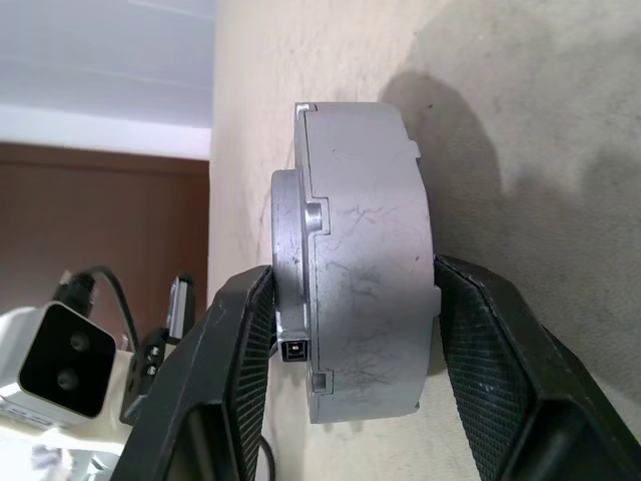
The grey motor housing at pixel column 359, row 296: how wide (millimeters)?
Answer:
37 mm
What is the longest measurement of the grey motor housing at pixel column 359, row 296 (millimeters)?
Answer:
79 mm
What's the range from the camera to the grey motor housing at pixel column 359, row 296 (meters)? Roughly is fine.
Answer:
0.08 m
